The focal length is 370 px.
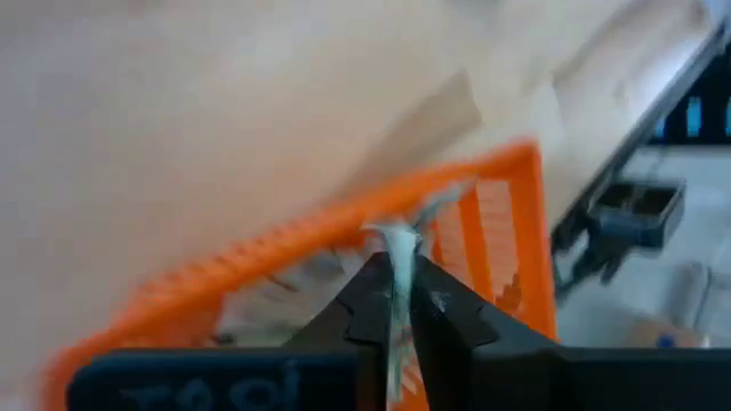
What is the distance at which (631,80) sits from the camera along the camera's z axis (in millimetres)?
291

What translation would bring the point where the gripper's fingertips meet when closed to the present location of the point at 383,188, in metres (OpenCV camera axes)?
(-0.003, -0.028, 0.062)

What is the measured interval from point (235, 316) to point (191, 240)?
0.103ft

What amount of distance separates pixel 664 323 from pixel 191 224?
10.329ft

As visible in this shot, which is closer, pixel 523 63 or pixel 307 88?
pixel 307 88

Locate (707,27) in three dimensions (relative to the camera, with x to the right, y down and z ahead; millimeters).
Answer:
(335, -179, 362)

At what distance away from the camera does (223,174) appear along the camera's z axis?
0.13 metres

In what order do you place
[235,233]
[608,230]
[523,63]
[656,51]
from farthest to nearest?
[656,51] > [608,230] > [523,63] > [235,233]

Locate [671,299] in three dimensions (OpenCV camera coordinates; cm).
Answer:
(231.6, 69.2, 279.6)

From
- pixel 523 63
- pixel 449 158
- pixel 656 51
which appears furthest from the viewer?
pixel 656 51

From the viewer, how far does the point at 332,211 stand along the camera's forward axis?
0.16 m

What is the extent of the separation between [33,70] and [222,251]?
7.5 centimetres

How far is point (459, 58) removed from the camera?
18.6 centimetres

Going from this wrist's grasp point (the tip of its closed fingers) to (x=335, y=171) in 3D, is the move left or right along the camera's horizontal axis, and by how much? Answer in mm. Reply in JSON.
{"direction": "left", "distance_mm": 24}

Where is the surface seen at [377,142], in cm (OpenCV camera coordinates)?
(0.4, -3.0, 16.6)

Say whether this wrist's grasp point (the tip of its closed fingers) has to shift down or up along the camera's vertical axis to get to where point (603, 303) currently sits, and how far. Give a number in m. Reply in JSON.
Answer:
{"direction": "down", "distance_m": 0.542}

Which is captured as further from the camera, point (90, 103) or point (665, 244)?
point (665, 244)

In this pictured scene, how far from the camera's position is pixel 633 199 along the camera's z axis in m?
0.24

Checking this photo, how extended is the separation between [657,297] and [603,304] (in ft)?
2.71

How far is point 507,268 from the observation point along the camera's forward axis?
0.523 feet

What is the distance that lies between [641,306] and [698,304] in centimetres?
94.7

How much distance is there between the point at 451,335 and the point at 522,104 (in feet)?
0.61

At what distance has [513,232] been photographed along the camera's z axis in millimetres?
153

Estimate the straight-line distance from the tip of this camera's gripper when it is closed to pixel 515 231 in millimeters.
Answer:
67

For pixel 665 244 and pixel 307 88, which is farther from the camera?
pixel 665 244

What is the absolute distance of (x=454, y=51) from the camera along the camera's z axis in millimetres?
183

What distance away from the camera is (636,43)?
0.942ft
